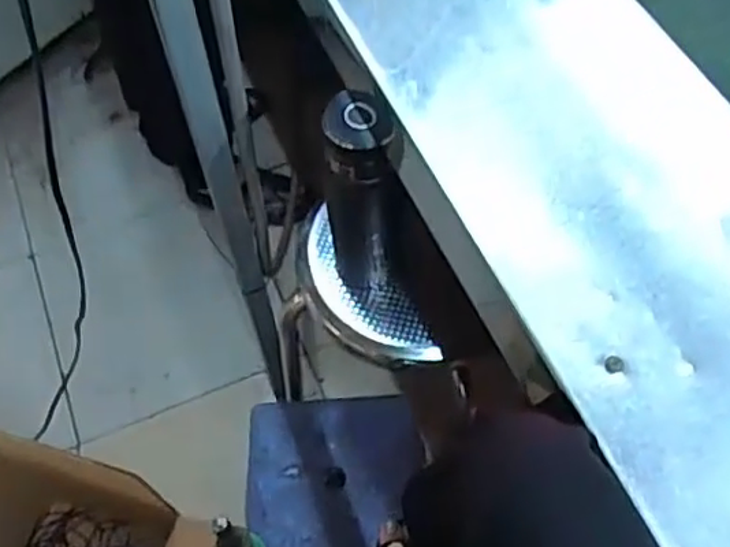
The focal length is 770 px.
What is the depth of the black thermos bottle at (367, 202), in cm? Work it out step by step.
Endpoints: (359, 91), (371, 288)
Real span: about 19.1 cm
Apparent span = sqrt((371 - 359)^2 + (288 - 91)^2) = 197 px
Depth = focal length * real span / apparent span = 770 * 19.1 / 197 = 74.7 cm
